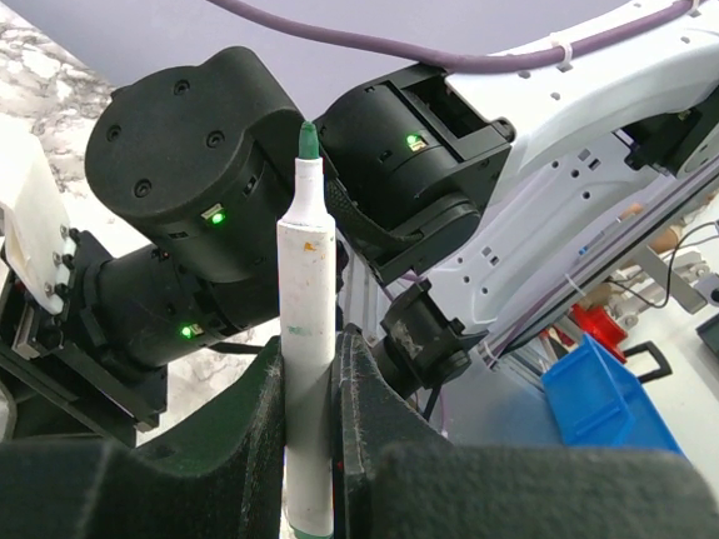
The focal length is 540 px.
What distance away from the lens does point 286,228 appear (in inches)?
4.25

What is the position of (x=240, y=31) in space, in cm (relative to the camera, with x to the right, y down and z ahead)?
(-15.0, -29.9, 68.1)

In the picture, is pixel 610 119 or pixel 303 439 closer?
pixel 303 439

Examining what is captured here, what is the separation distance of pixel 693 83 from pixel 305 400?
1.015ft

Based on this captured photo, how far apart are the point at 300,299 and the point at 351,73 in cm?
64.5

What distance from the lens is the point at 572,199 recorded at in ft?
1.36

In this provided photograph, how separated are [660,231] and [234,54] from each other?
747 millimetres

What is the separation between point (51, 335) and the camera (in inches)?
8.36

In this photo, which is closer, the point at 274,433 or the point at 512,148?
the point at 274,433

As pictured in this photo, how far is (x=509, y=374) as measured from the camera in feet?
2.94

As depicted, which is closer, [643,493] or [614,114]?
[643,493]

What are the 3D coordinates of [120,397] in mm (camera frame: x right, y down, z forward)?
(-110, 58, 242)

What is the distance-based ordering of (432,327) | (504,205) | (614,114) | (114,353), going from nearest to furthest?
(114,353), (614,114), (504,205), (432,327)

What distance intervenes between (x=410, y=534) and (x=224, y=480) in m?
0.03

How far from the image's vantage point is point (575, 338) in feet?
4.57

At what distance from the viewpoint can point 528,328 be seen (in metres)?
0.89

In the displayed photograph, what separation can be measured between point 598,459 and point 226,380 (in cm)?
44.3

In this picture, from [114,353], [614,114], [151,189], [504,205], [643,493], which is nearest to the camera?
[643,493]

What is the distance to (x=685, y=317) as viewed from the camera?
265.3cm

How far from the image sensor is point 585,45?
0.28m

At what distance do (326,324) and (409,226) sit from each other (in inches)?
4.86

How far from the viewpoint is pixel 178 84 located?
0.582 ft

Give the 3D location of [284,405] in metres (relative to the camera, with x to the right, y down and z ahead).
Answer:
(-0.017, 0.031, 0.121)
